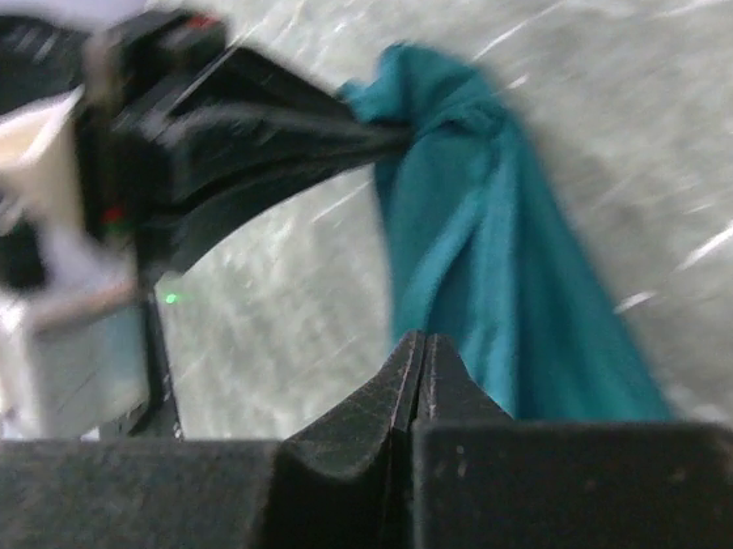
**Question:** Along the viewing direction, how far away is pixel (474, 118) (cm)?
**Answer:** 22.0 centimetres

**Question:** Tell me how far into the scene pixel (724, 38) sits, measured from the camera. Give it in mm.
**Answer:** 161 millimetres

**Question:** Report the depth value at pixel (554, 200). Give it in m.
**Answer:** 0.201 metres

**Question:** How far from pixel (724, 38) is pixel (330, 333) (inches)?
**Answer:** 8.4 inches

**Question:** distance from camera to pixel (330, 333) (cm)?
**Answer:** 29.7 centimetres

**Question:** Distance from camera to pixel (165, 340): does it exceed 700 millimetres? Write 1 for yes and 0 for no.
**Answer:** 0

